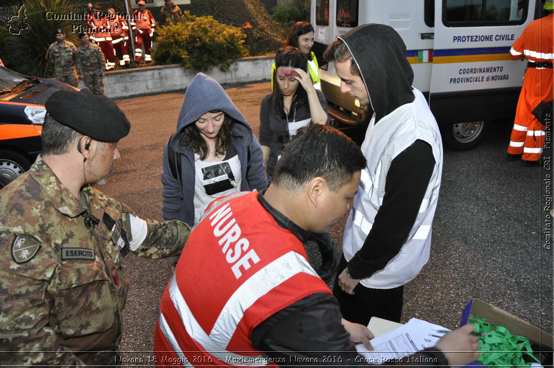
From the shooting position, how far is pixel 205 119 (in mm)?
2520

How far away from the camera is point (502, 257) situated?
3646 millimetres

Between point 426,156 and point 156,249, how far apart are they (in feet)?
4.35

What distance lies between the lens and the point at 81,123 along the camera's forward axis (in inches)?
60.7

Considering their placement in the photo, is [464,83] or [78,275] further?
[464,83]

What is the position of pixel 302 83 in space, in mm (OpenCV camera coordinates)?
(203, -805, 3307)

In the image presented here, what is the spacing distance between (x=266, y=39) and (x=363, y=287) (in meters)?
12.3

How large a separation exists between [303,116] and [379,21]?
92.0 inches

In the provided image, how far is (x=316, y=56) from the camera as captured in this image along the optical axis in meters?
6.03

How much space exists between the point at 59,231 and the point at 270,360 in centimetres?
86

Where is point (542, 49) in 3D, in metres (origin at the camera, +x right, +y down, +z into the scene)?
(3.18, -1.61, 4.95)

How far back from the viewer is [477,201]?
15.0 feet

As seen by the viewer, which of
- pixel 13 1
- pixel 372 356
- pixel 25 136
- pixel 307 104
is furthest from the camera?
pixel 13 1

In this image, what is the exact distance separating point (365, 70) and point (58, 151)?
1280mm

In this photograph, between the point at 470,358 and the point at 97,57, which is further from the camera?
the point at 97,57

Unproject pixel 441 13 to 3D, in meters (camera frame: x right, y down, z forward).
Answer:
(1.99, -2.06, 4.99)

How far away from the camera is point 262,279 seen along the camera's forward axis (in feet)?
3.85

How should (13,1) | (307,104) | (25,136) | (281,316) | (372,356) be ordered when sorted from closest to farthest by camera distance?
(281,316) → (372,356) → (307,104) → (25,136) → (13,1)

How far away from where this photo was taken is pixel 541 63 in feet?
16.4

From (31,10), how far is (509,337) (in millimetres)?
13258

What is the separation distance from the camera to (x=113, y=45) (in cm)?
1223

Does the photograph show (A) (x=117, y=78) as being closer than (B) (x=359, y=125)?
No

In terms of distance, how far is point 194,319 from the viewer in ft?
4.31
